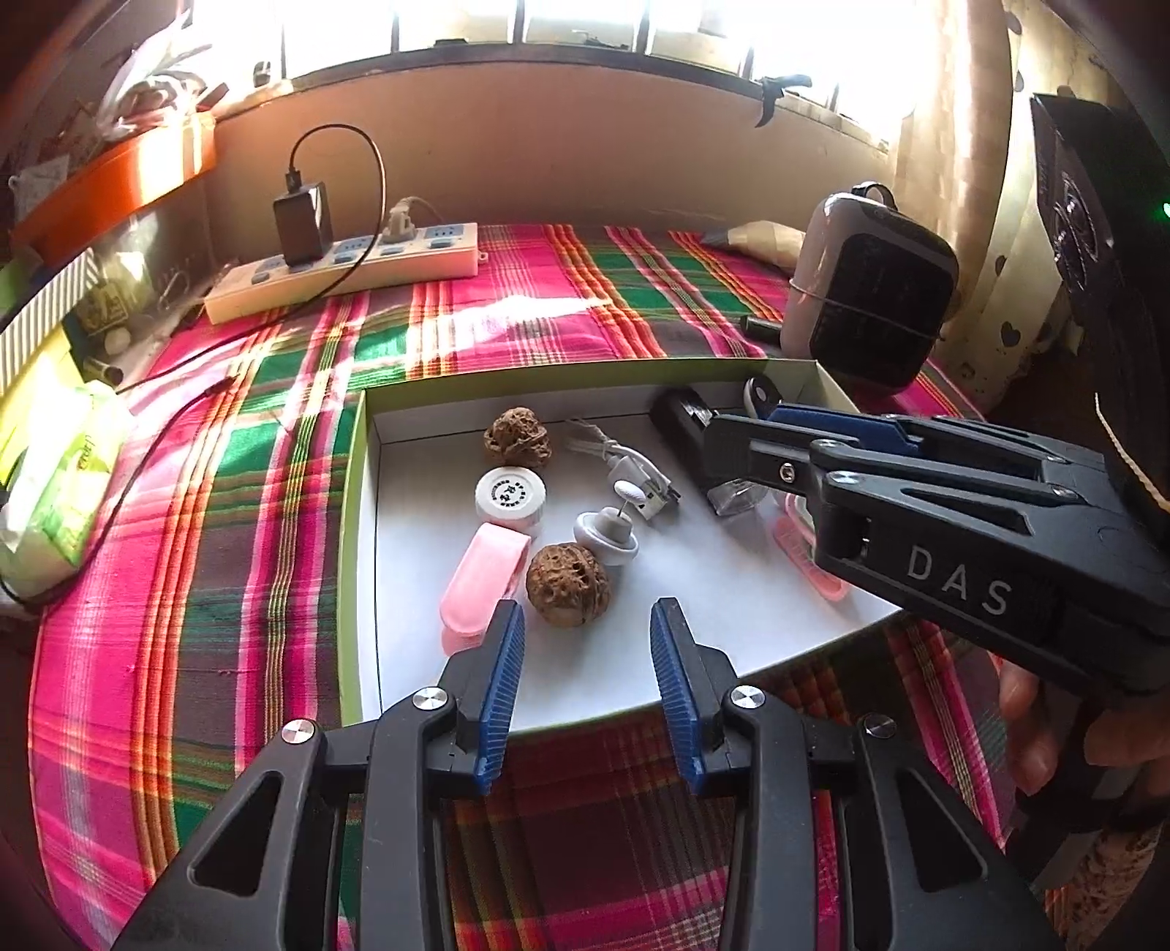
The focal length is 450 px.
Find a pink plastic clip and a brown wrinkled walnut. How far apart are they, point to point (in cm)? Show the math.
Pink plastic clip: pixel (493, 562), depth ≈ 14.5 cm
Brown wrinkled walnut: pixel (567, 586), depth ≈ 14.0 cm
Offset across the image ≈ 2.5 cm
Depth offset = 14.5 − 14.0 = 0.5 cm
Distance = √(offset across the image² + depth offset²) = √(2.5² + 0.5²) = 2.5 cm
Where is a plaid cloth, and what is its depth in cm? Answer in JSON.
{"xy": [233, 569], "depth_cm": 15.3}
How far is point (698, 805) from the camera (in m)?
0.12
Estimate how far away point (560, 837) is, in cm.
11.2
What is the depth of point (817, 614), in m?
0.17
